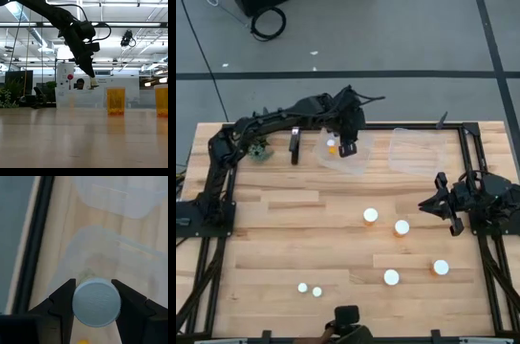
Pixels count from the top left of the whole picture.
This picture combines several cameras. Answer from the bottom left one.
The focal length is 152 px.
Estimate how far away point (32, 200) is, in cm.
26.0
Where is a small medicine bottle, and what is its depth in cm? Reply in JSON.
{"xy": [96, 302], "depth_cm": 8.0}
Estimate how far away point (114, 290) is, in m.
0.080
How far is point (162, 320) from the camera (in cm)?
5.0
